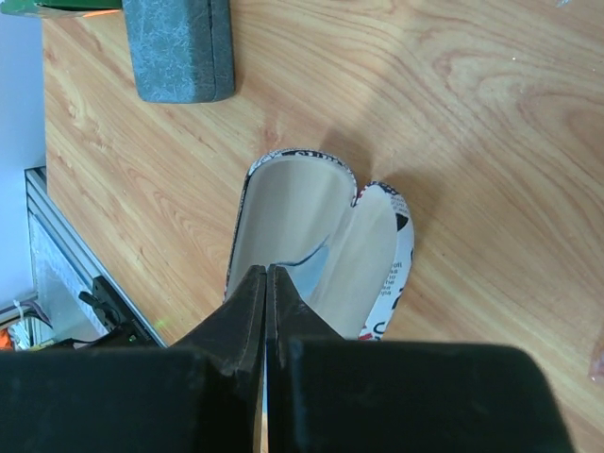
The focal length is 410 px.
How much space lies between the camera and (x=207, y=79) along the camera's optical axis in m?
0.238

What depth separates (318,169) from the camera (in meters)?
0.205

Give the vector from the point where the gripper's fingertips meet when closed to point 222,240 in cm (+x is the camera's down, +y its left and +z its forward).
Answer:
(-0.6, 4.4, 17.0)

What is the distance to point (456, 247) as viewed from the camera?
205 mm

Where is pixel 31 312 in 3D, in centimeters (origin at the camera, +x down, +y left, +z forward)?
(15.9, 49.6, 69.8)

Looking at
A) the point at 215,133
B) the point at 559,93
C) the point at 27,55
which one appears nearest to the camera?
the point at 559,93

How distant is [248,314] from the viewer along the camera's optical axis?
9.3 centimetres

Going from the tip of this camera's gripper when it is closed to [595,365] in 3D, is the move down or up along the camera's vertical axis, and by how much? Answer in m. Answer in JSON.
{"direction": "down", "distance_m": 0.043}

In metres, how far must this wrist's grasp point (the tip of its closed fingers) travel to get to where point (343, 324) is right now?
0.081

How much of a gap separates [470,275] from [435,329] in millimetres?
40

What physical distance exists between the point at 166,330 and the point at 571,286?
0.371 m

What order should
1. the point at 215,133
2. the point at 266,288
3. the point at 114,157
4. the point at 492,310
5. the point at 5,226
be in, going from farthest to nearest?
the point at 5,226 > the point at 114,157 > the point at 215,133 > the point at 492,310 > the point at 266,288

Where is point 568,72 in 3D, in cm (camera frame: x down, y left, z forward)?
(-5.7, -9.8, 15.8)

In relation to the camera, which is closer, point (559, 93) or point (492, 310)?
point (559, 93)

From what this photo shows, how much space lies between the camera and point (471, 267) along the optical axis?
0.669ft

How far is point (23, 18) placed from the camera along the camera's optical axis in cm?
42.6

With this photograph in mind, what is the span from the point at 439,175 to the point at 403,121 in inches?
1.23

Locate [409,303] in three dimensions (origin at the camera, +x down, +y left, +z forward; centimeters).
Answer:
(4.3, -5.9, 23.2)

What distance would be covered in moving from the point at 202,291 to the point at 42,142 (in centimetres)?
37.7

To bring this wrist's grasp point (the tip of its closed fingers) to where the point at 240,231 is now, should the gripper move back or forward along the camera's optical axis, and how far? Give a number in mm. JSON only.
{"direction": "forward", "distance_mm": 72}

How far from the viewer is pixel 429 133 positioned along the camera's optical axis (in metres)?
0.195

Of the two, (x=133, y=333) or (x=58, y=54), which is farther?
(x=133, y=333)

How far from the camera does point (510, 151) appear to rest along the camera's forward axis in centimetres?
17.8

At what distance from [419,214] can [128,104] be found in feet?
0.878

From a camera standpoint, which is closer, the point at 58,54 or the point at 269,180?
the point at 269,180

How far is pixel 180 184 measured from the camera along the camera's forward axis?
0.330 m

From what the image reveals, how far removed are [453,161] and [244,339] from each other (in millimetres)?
150
